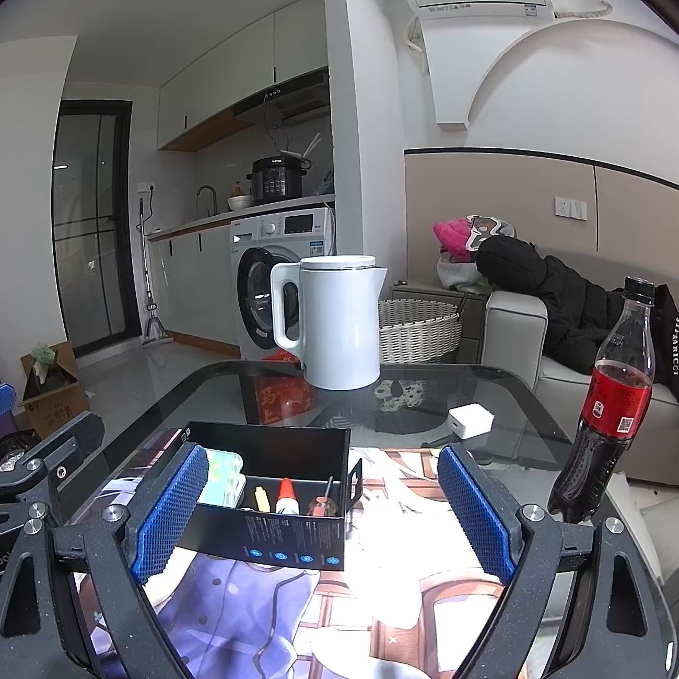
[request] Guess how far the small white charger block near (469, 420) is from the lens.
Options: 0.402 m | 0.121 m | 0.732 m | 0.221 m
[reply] 0.402 m
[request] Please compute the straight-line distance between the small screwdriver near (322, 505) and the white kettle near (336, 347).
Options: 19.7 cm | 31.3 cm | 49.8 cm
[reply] 31.3 cm
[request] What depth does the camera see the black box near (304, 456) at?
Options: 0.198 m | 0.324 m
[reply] 0.324 m
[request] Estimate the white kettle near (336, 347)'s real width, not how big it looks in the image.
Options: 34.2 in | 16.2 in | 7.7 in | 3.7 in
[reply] 7.7 in
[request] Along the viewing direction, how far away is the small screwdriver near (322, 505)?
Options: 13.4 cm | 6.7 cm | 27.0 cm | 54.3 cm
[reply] 27.0 cm
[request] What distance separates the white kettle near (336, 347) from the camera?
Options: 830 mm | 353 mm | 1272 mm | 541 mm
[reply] 541 mm
